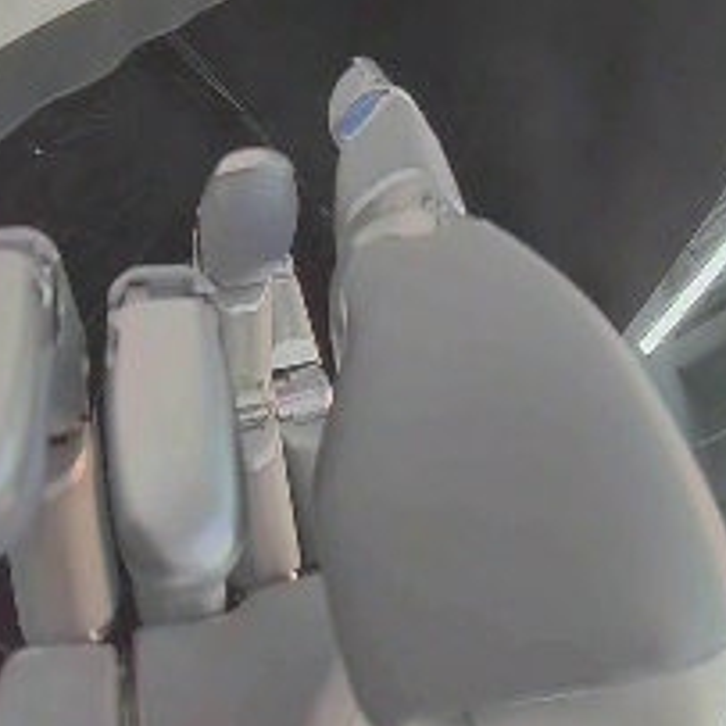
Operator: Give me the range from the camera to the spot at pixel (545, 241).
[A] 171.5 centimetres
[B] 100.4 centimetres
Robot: [B]
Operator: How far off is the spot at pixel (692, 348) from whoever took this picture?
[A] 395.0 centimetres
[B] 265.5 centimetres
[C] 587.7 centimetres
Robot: [B]
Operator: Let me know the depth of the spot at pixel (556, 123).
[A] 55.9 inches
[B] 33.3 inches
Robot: [B]
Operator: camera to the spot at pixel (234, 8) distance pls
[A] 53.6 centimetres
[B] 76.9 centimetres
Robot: [B]
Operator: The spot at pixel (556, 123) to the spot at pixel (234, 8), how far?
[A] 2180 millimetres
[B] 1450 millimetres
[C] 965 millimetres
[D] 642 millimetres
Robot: [D]
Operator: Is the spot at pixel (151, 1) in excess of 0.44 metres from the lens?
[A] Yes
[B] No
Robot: [B]
